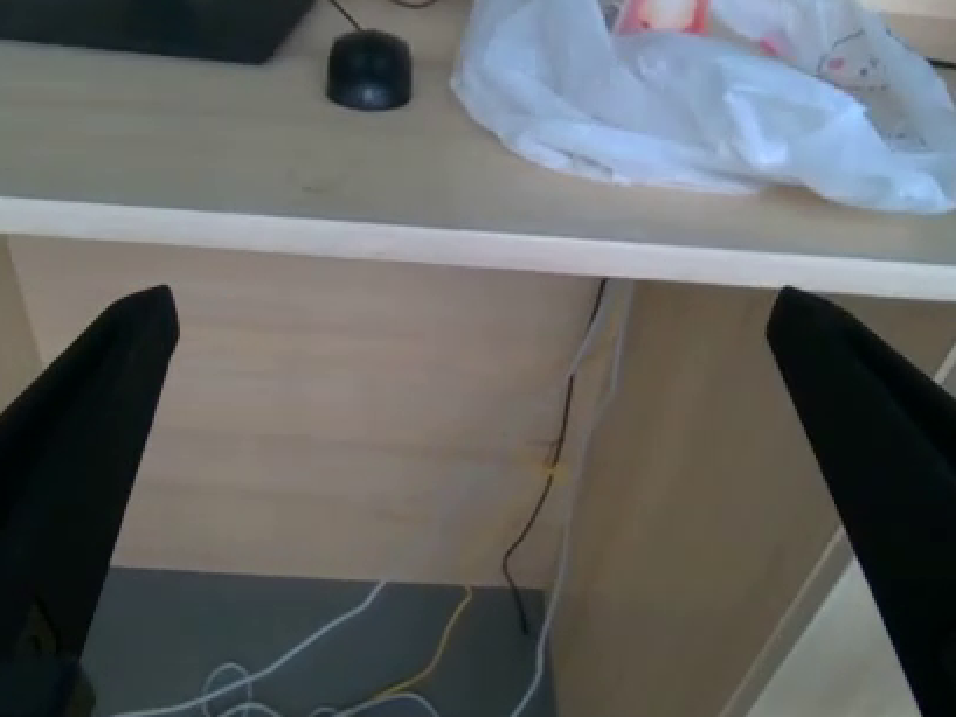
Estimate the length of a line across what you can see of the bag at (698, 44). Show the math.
True size ≈ 29.5 cm
Edge pixels: (470, 21), (930, 69)
Size in the image = √((930 − 470)² + (69 − 21)²) = 462 px
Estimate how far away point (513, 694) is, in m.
1.17
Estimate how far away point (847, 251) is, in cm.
36.0
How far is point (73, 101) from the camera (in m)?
0.44
